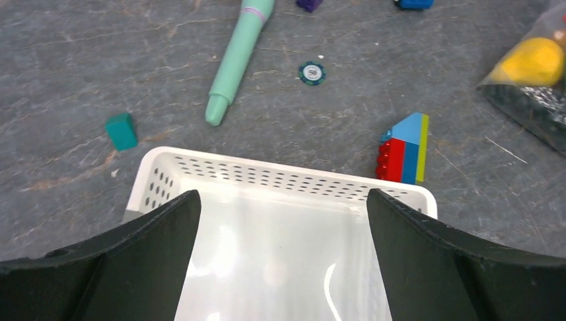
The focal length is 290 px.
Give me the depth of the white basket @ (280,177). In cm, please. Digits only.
30.4
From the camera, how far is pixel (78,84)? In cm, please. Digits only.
37.6
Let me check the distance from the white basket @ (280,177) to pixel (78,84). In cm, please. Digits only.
30.1
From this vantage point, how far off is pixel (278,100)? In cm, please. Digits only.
40.4
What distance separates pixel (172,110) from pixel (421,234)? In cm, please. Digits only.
36.1
